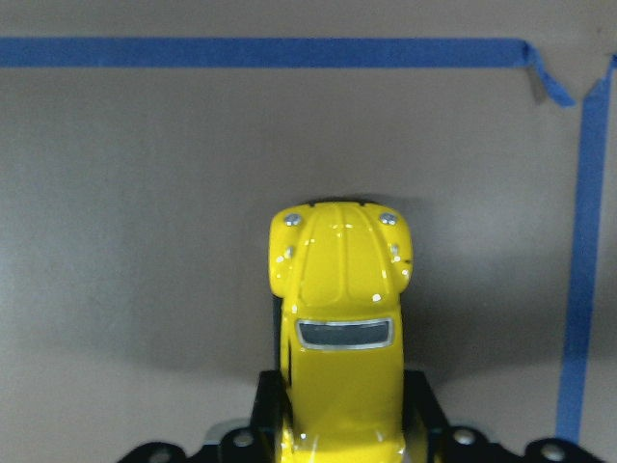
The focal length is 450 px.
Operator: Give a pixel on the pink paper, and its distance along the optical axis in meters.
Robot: This image doesn't seem to have a pink paper in it.
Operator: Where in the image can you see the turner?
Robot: This photo doesn't show any turner.
